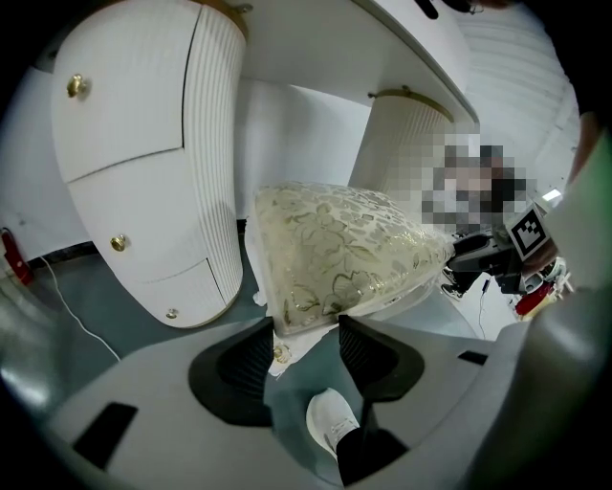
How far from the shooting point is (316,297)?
9.4 cm

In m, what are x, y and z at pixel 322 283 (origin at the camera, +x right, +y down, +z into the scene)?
(0.011, 0.026, 0.098)

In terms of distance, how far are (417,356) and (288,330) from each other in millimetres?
71

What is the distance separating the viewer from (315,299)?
93 mm

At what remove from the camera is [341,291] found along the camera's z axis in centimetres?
9.6

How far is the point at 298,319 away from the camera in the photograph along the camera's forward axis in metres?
0.087

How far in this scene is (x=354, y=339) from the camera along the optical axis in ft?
0.240

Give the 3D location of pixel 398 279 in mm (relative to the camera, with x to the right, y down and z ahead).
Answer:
(75, 28, 105)

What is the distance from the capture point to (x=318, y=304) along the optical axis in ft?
0.302

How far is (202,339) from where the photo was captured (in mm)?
54

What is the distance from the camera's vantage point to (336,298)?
0.311ft

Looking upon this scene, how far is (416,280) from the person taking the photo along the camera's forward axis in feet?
0.370

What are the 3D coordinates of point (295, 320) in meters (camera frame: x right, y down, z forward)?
(-0.007, 0.047, 0.086)
